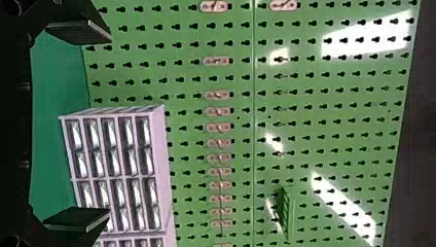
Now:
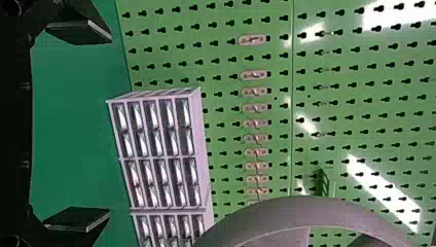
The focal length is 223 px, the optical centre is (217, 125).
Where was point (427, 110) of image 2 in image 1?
[371, 132]
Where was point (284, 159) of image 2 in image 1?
[247, 178]
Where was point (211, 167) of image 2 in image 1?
[173, 187]
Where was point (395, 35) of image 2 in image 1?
[342, 64]
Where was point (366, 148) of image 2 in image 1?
[322, 167]
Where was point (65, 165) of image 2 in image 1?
hidden
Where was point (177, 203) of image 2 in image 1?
[135, 226]
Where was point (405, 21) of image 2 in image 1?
[349, 53]
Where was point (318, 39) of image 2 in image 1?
[276, 64]
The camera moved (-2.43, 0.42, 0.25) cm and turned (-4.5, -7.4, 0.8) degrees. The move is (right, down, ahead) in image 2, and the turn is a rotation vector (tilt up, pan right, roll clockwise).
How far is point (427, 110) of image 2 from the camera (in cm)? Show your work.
Match in image 1: (371, 132)
Lens distortion: small
Corrected for the turn = (371, 132) rotated by (4.5, 7.4, -0.8) degrees = (418, 112)
Parallax in x = 418 − 427 = -9 px, too small to triangulate
Estimated depth ≈ 65.6 cm
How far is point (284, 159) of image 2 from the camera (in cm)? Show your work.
Match in image 1: (247, 178)
Lens distortion: small
Corrected for the turn = (247, 178) rotated by (4.5, 7.4, -0.8) degrees = (277, 160)
Parallax in x = 277 − 284 = -7 px, too small to triangulate
Estimated depth ≈ 73.5 cm
